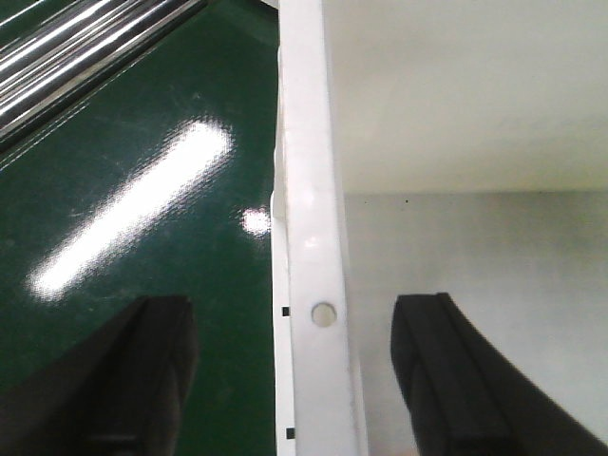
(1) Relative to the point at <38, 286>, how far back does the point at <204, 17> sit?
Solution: 0.106 metres
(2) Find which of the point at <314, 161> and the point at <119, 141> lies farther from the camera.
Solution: the point at <119, 141>
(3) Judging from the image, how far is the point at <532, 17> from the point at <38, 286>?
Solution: 0.342 metres
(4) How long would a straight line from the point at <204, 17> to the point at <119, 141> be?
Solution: 0.149 metres
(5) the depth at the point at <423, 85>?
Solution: 0.241 metres
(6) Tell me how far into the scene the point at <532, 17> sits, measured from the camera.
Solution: 0.202 metres
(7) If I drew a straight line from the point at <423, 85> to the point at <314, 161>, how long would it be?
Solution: 0.132 metres
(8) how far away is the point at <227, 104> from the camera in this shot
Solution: 0.406 metres
